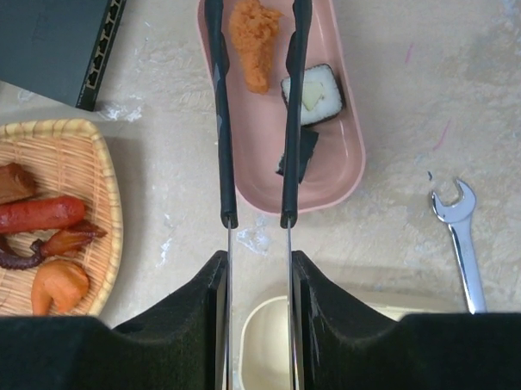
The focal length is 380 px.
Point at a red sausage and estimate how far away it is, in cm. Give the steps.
Location: (56, 212)
Endpoints: (30, 201), (35, 230)
Apparent size = sqrt((35 - 30)^2 + (230 - 201)^2) = 29 px
True size ≈ 2.5 cm
Distance = focal length * true size / apparent size = 380 * 2.5 / 29 = 32.8 cm
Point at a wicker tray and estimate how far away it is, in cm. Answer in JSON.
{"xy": [58, 149], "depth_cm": 31.5}
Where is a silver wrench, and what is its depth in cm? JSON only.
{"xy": [455, 213], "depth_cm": 30.5}
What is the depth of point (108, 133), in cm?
33.5
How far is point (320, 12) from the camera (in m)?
0.295
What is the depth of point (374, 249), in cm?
32.0
